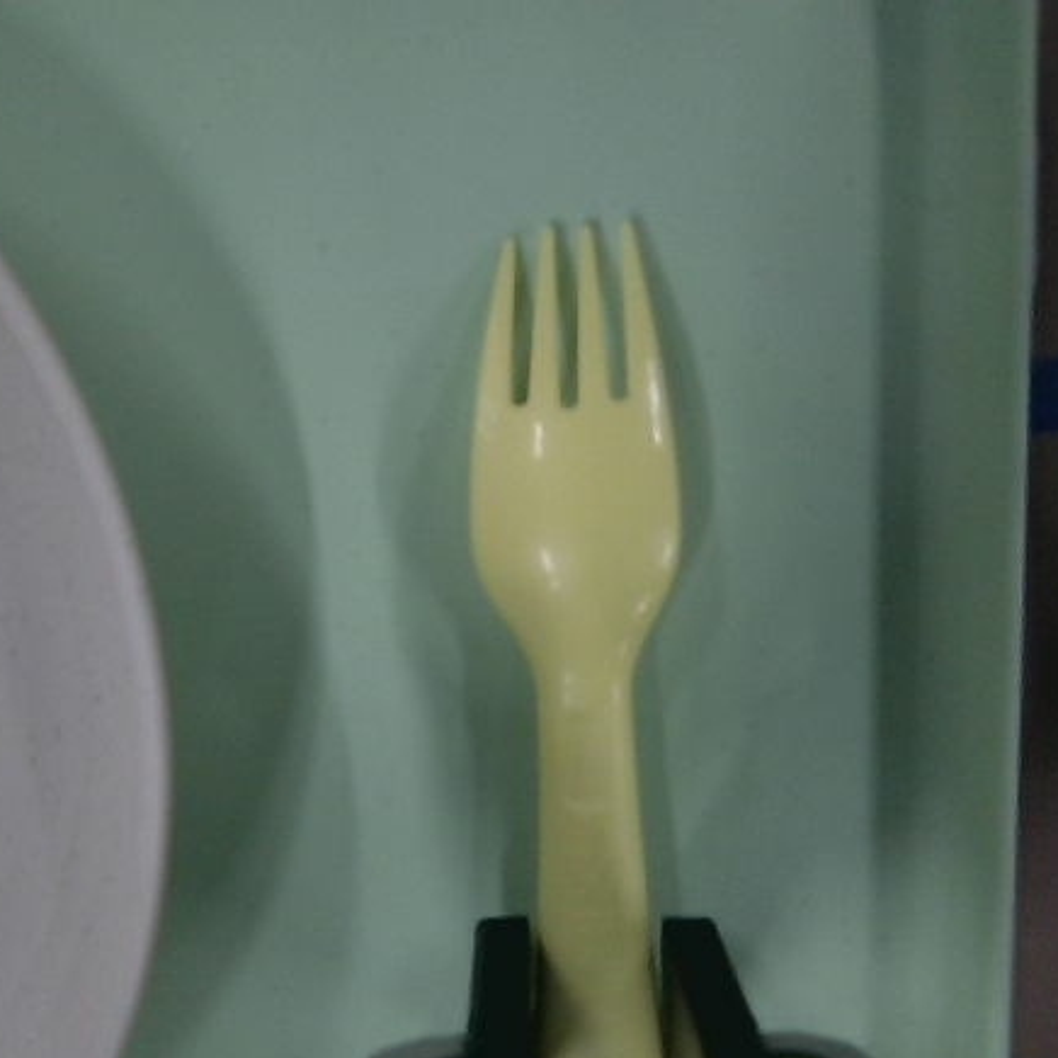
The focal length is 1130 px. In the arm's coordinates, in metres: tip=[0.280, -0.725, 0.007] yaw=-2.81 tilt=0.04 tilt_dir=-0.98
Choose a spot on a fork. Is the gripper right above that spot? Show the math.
Fork: at (573, 484)
Going straight down, the gripper lands at: (596, 992)
Gap right in the image ≈ -0.002 m
Gap up in the image ≈ 0.073 m
Image right, in the arm's axes = (cos(yaw), sin(yaw)) = (cos(-2.81), sin(-2.81)) = (-0.946, -0.326)
Image up, in the arm's axes = (-sin(yaw), cos(yaw)) = (0.326, -0.946)
Move = gap right * image right + gap up * image up = -0.002 * (-0.946, -0.326) + 0.073 * (0.326, -0.946) = (0.026, -0.068) m
Goal = tip + move = (0.280, -0.725) + (0.026, -0.068) = (0.306, -0.793) m
Length of the move = sqrt(0.026^2 + (-0.068)^2) = 0.073 m
Lined up (within 0.02 m)? 0.073 >= 0.02, so no
